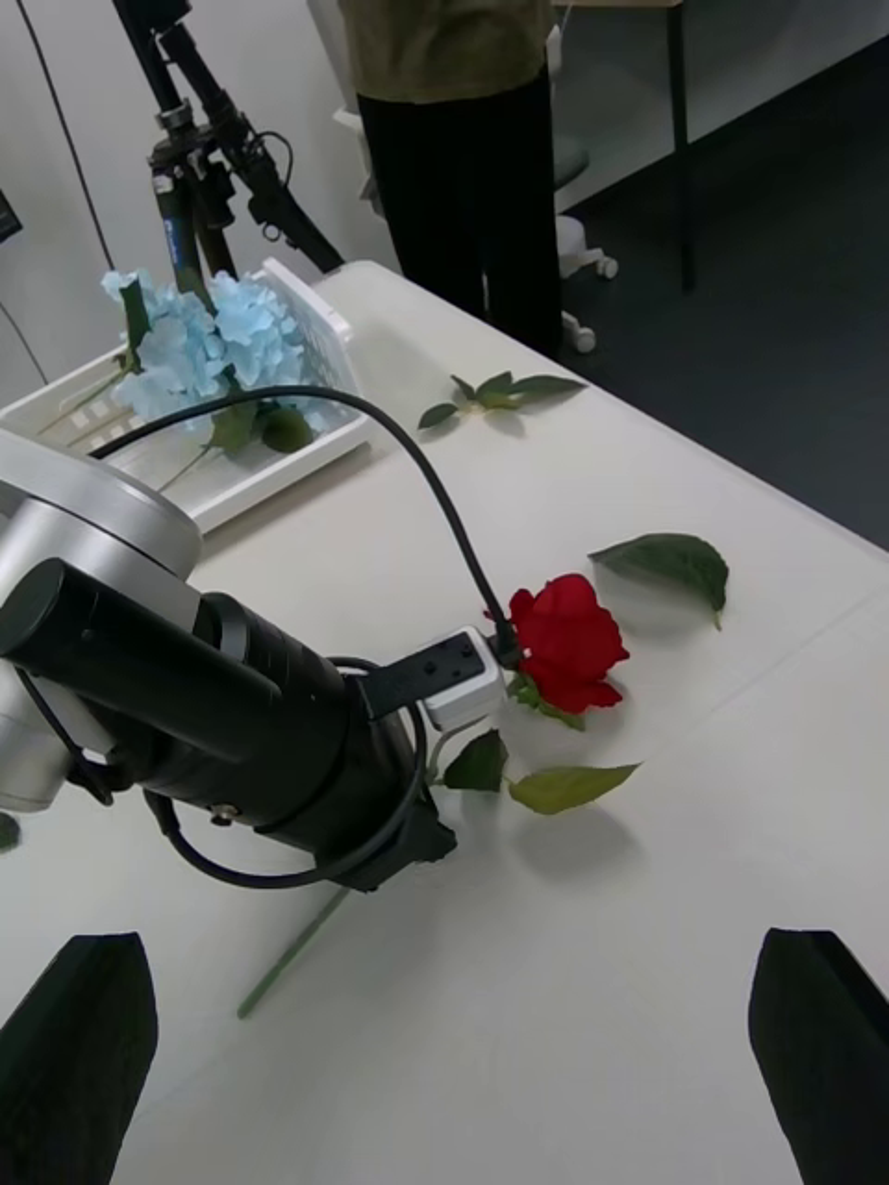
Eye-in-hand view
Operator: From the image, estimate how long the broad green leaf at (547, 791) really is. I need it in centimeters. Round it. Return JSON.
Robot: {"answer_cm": 6}
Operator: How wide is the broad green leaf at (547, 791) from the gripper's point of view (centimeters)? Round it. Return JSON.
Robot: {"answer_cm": 2}
